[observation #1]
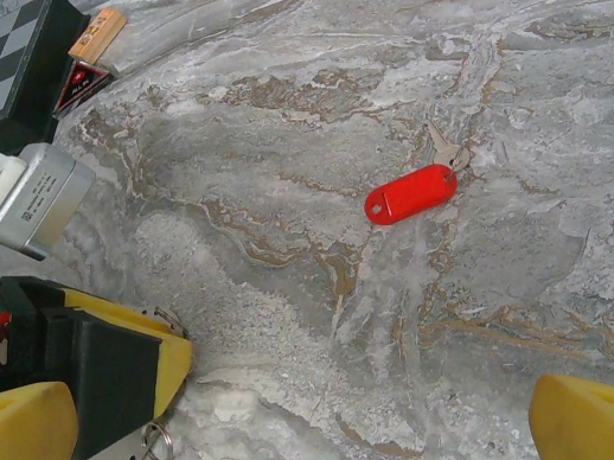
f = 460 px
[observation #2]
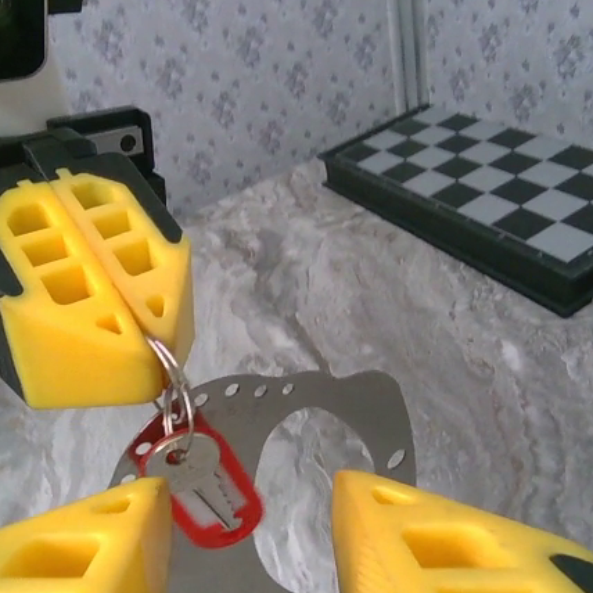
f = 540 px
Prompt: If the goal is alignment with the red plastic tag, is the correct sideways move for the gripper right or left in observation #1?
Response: Right.

